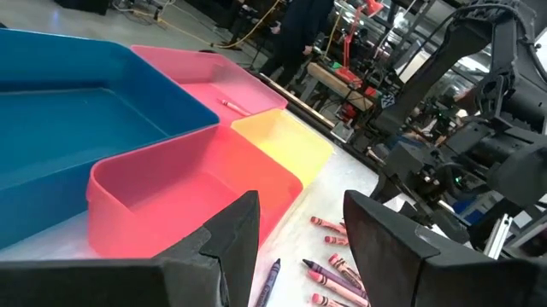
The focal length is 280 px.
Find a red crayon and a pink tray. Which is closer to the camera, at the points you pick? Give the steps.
Red crayon: pixel (320, 222), depth ≈ 41.0 cm
Pink tray: pixel (166, 184), depth ≈ 29.6 cm
Compare the depths: 29.6 < 41.0
Answer: pink tray
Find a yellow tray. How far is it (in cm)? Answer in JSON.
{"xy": [289, 141], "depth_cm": 54.2}
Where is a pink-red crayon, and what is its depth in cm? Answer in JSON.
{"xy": [333, 240], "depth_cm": 38.8}
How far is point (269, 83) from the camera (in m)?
0.830
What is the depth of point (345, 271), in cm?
34.2
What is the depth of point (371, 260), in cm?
8.2
